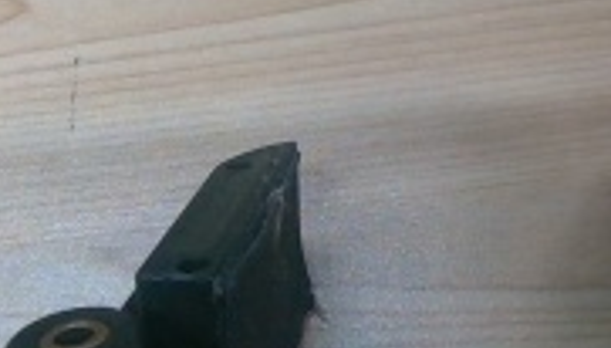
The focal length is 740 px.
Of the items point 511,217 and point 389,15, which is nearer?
point 511,217

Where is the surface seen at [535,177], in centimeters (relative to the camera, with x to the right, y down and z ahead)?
(3.8, 0.1, 11.6)

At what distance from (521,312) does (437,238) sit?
0.017 m

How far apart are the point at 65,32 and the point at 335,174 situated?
0.056 m

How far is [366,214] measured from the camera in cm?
11.5

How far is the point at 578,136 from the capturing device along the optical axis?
0.119 m

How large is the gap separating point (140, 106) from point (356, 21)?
41 millimetres

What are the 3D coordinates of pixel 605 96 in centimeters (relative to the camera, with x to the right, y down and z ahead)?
(5.3, -1.4, 12.3)

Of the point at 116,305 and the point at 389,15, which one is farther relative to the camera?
the point at 389,15

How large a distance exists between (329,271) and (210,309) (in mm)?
44

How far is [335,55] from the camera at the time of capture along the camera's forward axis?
131 mm

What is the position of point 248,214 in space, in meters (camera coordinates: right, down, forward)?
(-0.006, 0.004, 0.080)

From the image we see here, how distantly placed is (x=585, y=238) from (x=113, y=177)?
7.5cm

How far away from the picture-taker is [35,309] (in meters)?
0.111

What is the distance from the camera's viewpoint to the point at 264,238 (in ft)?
0.263

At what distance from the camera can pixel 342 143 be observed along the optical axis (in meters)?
0.121

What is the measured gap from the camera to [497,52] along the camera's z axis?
12.9cm

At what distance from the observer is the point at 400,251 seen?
0.111 meters

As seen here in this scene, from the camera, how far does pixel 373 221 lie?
11.4cm

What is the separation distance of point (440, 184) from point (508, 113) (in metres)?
0.019
